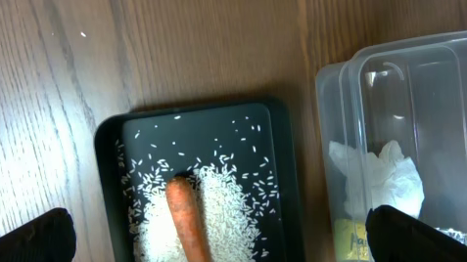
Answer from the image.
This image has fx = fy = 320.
[INFO] the carrot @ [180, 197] lateral offset from jaws: left 37 millimetres
[INFO] the black tray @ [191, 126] camera depth: 337 millimetres
[INFO] the black tray sideways distance from gripper: left 28 millimetres
[INFO] end effector approach offset of the carrot: 177 millimetres
